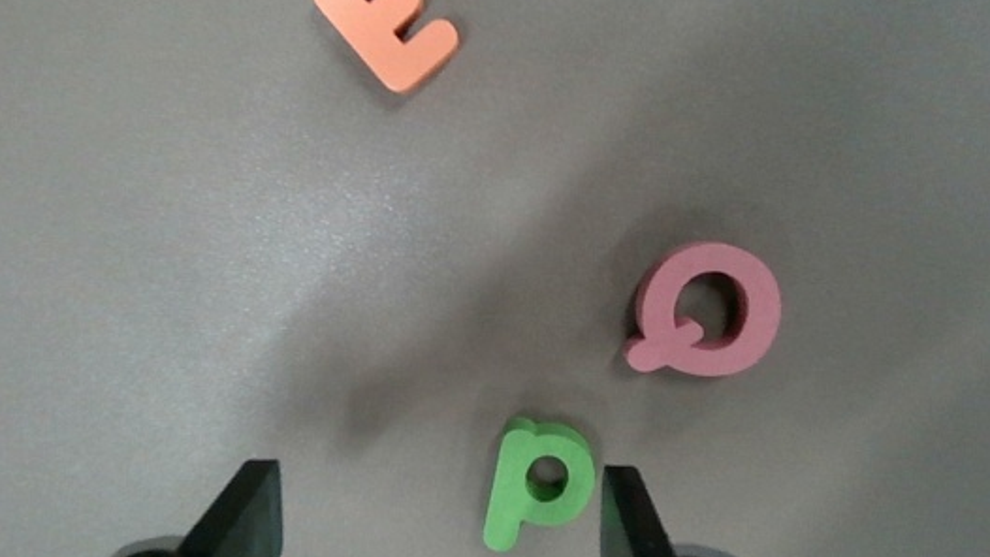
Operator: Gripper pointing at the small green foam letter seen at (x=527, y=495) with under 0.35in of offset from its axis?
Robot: no
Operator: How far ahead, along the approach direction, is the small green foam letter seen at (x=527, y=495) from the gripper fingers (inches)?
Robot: about 0.6in
